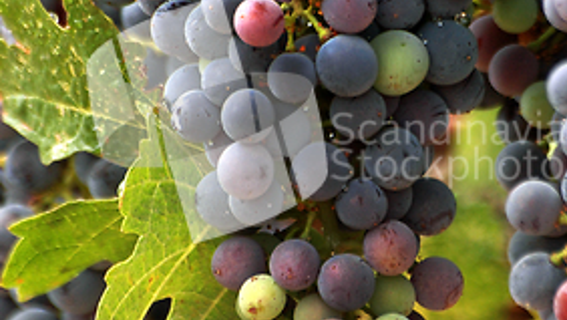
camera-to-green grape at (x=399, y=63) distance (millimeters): 300
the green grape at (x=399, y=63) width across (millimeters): 14
